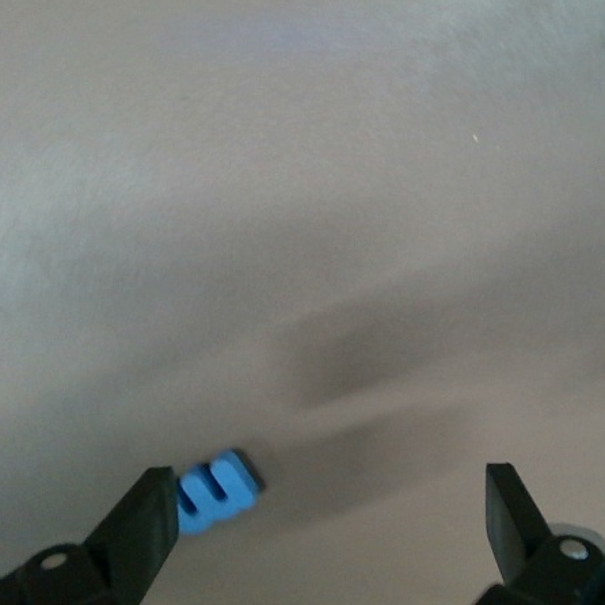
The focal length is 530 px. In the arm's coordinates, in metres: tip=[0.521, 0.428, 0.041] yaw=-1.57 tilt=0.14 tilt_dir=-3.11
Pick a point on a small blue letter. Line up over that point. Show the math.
Small blue letter: at (217, 490)
Spot straight below the gripper: (337, 404)
Error right in the image ~ -0.049 m
Error up in the image ~ -0.035 m
Image right, in the arm's axes = (cos(yaw), sin(yaw)) = (cos(-1.57), sin(-1.57)) = (0.001, -1.000)
Image up, in the arm's axes = (-sin(yaw), cos(yaw)) = (1.000, 0.001)
Move = error right * image right + error up * image up = -0.049 * (0.001, -1.000) + (-0.035) * (1.000, 0.001) = (-0.035, 0.049) m
Target = tip + move = (0.521, 0.428) + (-0.035, 0.049) = (0.486, 0.477) m
Distance to move = sqrt((-0.035)**2 + 0.049**2) = 0.060 m
Lined up already (within 0.02 m)? 0.060 >= 0.02, so no
